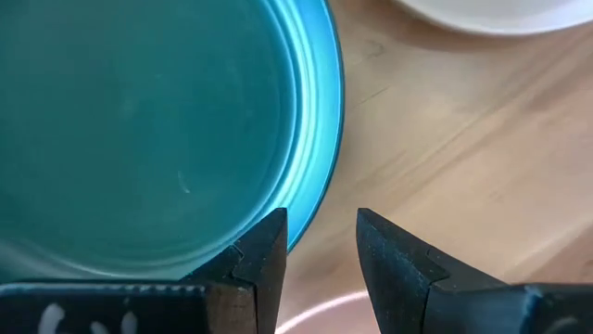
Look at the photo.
State the distance between the gripper fingertips and the dark teal plate seen at (139, 121).
Answer: 4.1 inches
